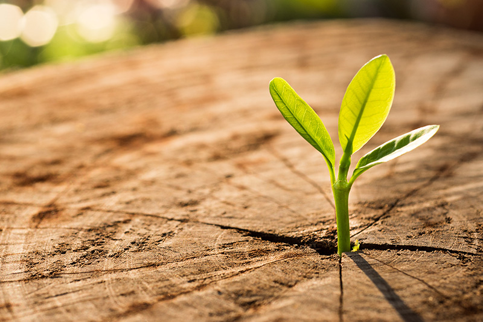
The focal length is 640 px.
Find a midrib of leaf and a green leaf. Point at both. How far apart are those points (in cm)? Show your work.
Midrib of leaf: at (362, 110), depth ≈ 20.5 cm
Green leaf: at (366, 103), depth ≈ 20.4 cm
Gap across the image ≈ 0.3 cm
Depth gap = 20.5 − 20.4 = 0.1 cm
Straight-line distance = √(gap across the image² + depth gap²) = √(0.3² + 0.1²) = 0.3 cm
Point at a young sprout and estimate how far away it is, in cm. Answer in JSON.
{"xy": [351, 131], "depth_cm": 20.7}
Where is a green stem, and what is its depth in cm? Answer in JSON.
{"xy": [343, 205], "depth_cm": 20.5}
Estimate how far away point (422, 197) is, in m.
0.238
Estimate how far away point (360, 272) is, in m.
0.198
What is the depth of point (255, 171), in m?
0.267
